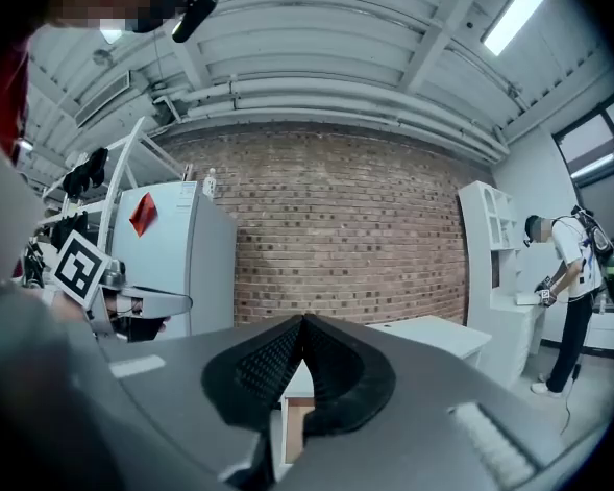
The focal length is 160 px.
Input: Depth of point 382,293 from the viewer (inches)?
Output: 44.4 in
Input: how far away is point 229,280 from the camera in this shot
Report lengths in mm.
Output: 941 mm
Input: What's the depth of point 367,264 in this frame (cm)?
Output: 114.5 cm
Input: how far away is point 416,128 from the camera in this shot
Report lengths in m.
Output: 1.166 m
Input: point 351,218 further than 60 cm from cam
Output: yep
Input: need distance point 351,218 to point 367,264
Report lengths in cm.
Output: 36.7 cm
